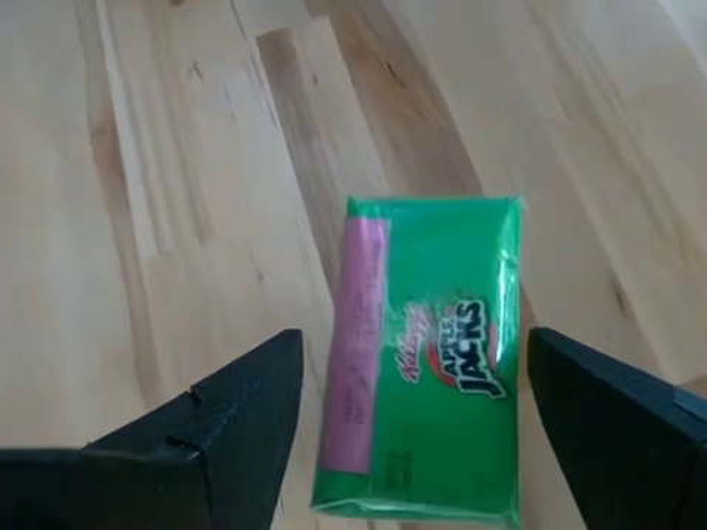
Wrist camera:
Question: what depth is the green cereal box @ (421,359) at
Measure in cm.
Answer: Approx. 10.0 cm

